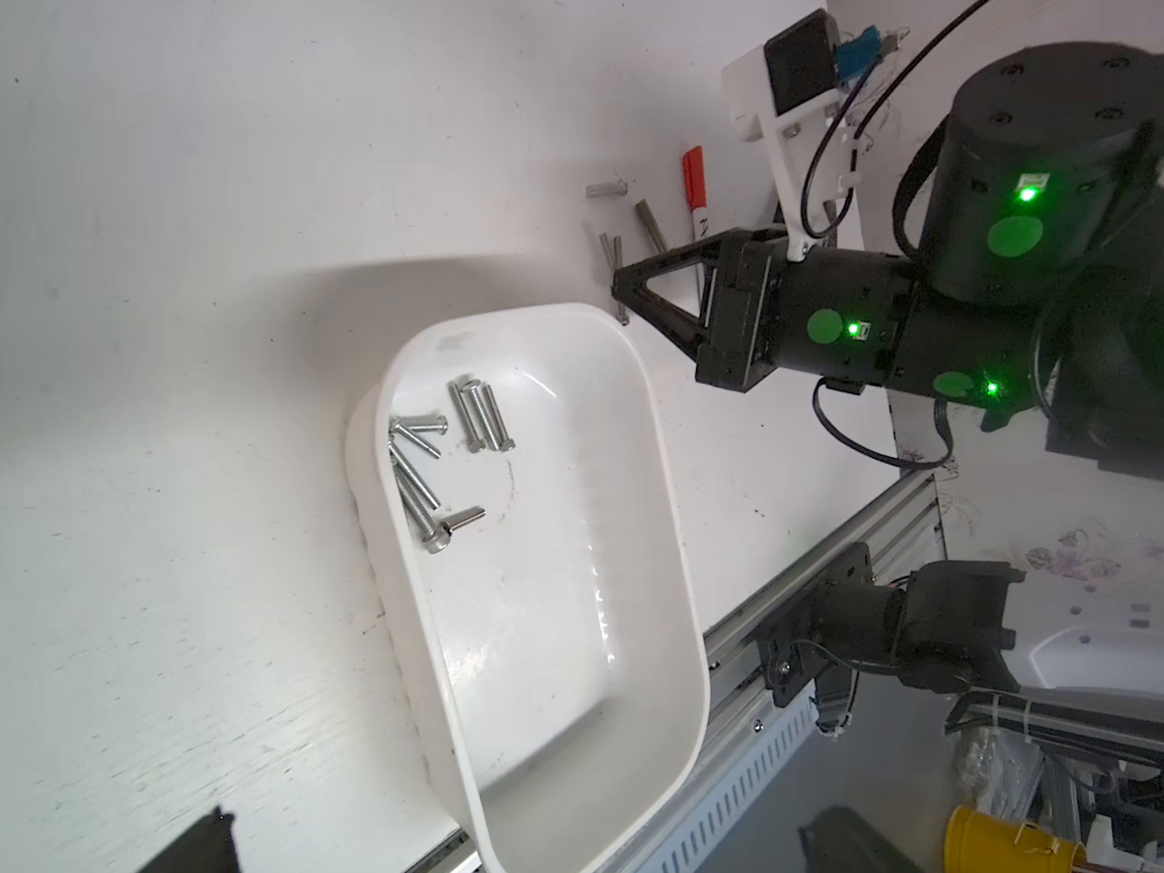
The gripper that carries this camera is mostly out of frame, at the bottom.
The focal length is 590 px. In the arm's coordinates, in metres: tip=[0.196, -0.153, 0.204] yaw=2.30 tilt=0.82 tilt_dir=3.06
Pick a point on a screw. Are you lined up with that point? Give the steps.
Screw: pixel (421, 488)
Going straight down, the gripper lands at: (253, 657)
Gap right in the image ~ 0.075 m
Gap up in the image ~ 0.070 m
Image right, in the arm's axes = (cos(yaw), sin(yaw)) = (cos(2.30), sin(2.30)) = (-0.666, 0.746)
Image up, in the arm's axes = (-sin(yaw), cos(yaw)) = (-0.746, -0.666)
Move = gap right * image right + gap up * image up = 0.075 * (-0.666, 0.746) + 0.070 * (-0.746, -0.666) = (-0.102, 0.009) m
Goal = tip + move = (0.196, -0.153) + (-0.102, 0.009) = (0.094, -0.144) m
Length of the move = sqrt((-0.102)**2 + 0.009**2) = 0.102 m
Lined up (within 0.02 m)? 0.102 >= 0.02, so no
